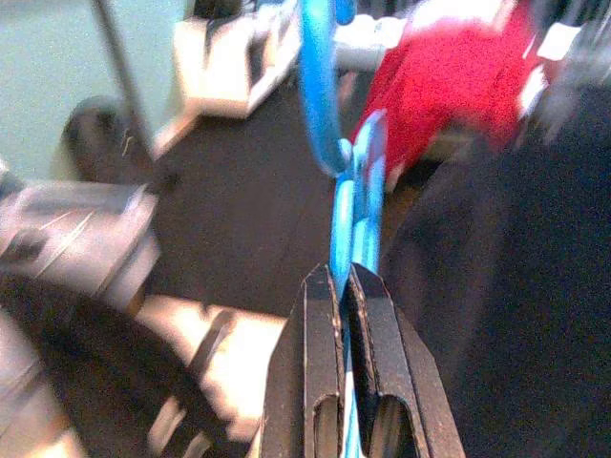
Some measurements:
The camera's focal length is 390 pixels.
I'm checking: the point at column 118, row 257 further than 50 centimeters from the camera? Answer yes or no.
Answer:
yes
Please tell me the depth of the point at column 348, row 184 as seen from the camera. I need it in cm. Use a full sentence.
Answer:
The distance between the lens and the point at column 348, row 184 is 10.2 centimeters.
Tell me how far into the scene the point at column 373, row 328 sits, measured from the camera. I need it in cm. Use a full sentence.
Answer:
In camera coordinates, the point at column 373, row 328 has a depth of 7.9 centimeters.
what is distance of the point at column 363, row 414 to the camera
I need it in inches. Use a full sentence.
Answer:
The z-distance from the camera to the point at column 363, row 414 is 2.8 inches.
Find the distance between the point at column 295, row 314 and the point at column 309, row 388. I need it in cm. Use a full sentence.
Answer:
The point at column 295, row 314 and the point at column 309, row 388 sit about 2.1 centimeters from each other.
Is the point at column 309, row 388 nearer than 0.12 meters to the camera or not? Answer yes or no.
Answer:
yes
